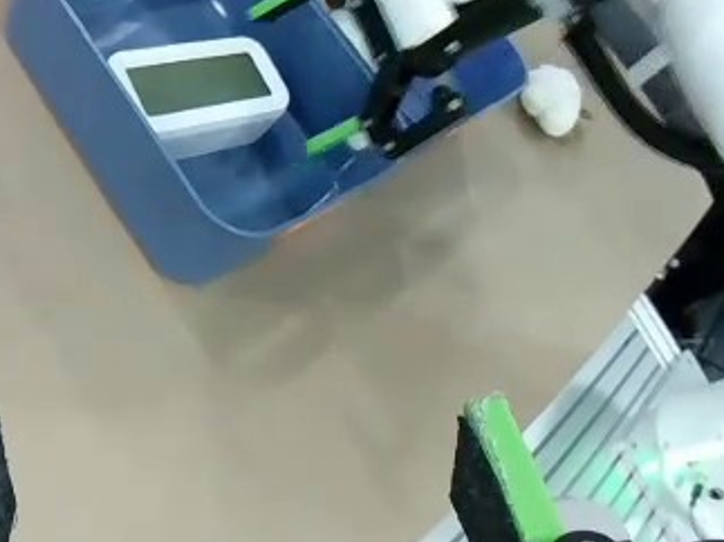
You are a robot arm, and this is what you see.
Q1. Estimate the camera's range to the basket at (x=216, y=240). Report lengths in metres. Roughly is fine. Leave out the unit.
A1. 0.48

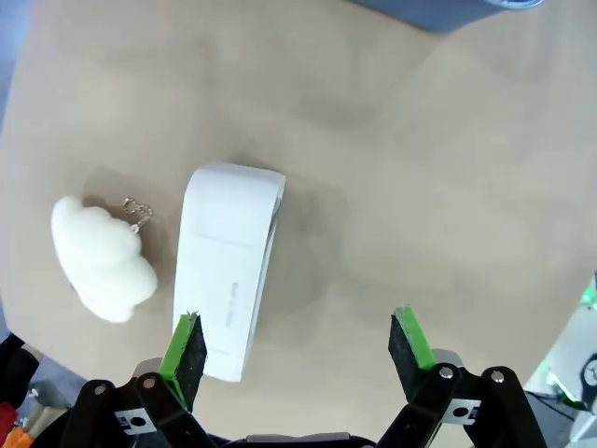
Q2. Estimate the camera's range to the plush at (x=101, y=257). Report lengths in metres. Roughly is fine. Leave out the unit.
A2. 0.22

